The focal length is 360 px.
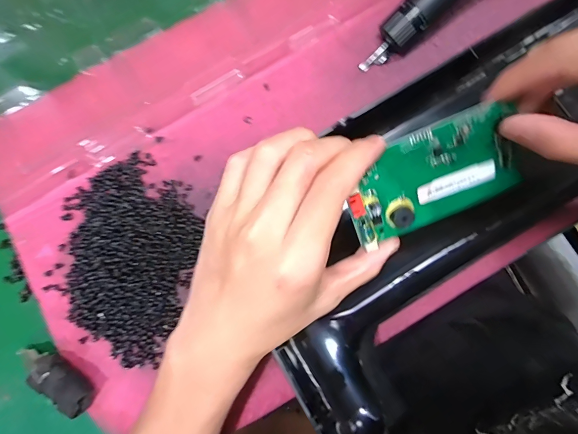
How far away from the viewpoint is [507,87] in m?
0.171

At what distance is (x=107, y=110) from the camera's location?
0.326 m

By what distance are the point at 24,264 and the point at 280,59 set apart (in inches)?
10.80

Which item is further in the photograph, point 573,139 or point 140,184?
point 140,184

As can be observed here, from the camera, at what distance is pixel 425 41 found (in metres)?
0.313

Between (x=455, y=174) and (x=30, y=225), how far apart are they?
334 mm

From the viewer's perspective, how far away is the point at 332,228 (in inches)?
6.54

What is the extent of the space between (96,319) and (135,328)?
0.102 feet

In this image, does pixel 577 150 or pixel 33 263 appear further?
pixel 33 263

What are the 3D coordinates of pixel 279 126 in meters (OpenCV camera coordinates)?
(-0.007, -0.080, 0.311)

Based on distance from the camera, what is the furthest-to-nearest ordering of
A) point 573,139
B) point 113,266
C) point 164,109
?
1. point 164,109
2. point 113,266
3. point 573,139

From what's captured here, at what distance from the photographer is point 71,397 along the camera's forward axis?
0.924 feet

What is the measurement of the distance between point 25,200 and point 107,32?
166mm

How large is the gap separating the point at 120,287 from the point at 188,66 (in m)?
0.196

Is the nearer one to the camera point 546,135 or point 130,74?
point 546,135

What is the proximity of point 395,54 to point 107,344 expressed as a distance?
345 mm

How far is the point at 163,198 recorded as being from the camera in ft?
1.017

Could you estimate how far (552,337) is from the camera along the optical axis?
17.14 inches

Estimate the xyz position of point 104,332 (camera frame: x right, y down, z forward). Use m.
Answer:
(-0.143, 0.089, 0.301)

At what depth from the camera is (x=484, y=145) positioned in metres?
0.195

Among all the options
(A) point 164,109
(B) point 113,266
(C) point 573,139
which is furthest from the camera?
(A) point 164,109

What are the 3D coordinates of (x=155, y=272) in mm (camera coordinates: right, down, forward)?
(-103, 42, 295)

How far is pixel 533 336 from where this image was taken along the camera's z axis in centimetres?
43.1
